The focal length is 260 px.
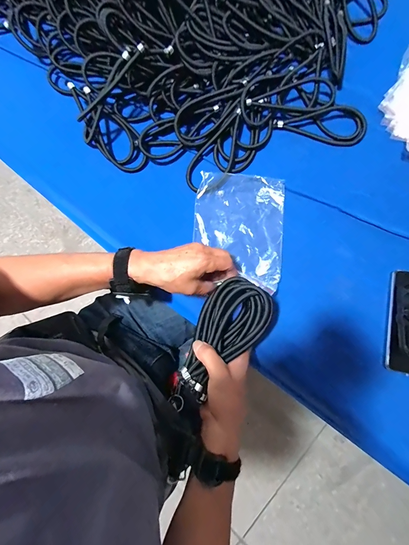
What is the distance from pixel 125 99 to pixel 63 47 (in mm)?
167

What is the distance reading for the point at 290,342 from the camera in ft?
1.482

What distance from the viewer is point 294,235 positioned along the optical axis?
500 millimetres

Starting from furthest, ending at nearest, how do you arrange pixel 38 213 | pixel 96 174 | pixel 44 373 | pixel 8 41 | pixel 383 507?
pixel 38 213, pixel 383 507, pixel 96 174, pixel 8 41, pixel 44 373

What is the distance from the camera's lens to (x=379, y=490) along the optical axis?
973mm

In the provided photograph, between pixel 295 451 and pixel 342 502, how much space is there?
0.239 meters

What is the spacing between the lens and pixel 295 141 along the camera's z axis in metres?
0.487

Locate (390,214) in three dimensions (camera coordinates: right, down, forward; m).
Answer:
(0.333, -0.104, 0.461)

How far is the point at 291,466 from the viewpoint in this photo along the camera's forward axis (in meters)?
1.026

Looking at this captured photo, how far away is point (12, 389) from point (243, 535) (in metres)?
1.225

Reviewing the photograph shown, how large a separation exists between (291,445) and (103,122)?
124.2 cm

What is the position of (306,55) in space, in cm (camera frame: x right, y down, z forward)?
(19.9, -42.3, 50.2)

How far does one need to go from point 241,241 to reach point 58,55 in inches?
20.55

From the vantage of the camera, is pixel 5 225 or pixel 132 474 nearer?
pixel 132 474

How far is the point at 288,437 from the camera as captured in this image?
1.027 meters

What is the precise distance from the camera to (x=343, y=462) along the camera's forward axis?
3.330 ft

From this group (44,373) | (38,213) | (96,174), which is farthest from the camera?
(38,213)

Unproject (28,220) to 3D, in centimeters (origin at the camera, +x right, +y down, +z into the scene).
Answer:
(-84.8, -25.0, 124.4)

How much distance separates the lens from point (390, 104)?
1.553 feet

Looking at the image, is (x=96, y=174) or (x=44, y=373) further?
(x=96, y=174)

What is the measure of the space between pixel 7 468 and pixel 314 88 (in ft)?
2.181

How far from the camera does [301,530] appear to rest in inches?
38.45

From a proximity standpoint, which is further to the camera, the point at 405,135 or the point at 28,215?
the point at 28,215
